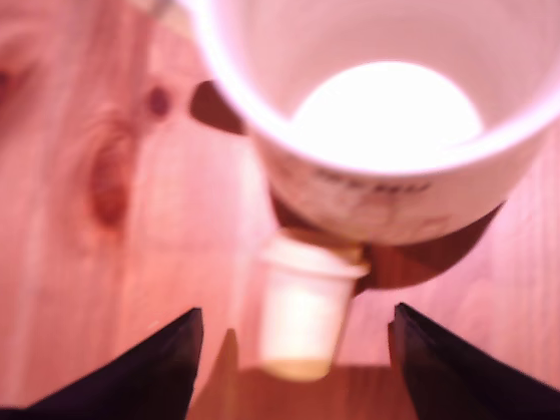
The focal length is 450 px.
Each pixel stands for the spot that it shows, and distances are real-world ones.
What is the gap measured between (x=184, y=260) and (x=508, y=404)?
13.2 cm

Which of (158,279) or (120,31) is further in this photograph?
(120,31)

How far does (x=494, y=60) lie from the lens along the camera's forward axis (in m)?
0.150

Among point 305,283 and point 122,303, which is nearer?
point 305,283

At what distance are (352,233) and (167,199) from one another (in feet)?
0.283

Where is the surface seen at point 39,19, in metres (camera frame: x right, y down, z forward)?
(-0.114, -0.091, 0.217)

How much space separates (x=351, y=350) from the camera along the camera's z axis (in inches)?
6.53

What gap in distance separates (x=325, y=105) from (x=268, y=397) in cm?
11.4

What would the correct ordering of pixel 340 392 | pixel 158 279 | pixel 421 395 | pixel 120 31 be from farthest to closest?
pixel 120 31, pixel 158 279, pixel 340 392, pixel 421 395

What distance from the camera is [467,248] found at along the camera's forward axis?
0.164 metres

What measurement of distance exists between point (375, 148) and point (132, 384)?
0.400 feet

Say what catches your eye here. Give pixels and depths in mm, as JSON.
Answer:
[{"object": "coffee capsule", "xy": [306, 311], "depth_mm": 143}, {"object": "coffee cup", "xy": [386, 106], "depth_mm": 176}, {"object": "counter", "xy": [76, 227], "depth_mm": 196}]

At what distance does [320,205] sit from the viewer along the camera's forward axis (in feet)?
0.410

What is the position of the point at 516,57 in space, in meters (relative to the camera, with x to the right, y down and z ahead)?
(0.070, -0.045, 0.138)

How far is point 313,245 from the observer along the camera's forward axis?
144mm

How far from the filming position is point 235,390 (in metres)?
0.171

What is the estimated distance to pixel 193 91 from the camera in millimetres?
196

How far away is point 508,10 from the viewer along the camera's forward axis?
132 millimetres
